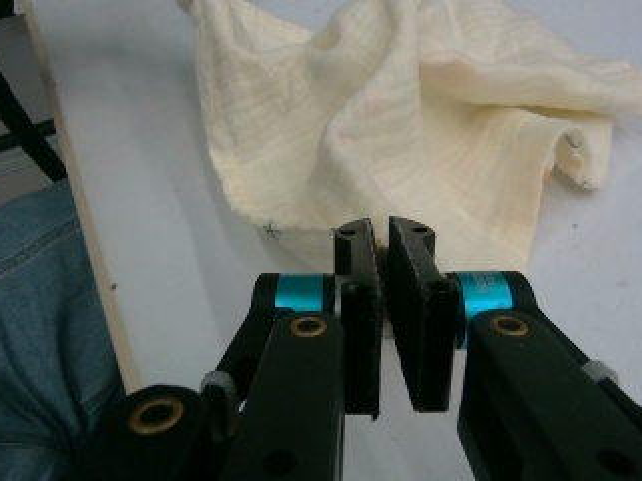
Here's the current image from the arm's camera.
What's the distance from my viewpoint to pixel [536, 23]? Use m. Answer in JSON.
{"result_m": 0.247}
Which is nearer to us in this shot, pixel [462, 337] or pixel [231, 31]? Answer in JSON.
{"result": "pixel [462, 337]"}
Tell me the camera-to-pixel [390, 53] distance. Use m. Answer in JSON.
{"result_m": 0.177}
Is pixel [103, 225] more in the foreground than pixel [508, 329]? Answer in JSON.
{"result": false}
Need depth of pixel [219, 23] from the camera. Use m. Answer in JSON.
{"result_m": 0.212}
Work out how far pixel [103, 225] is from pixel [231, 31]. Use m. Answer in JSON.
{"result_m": 0.119}
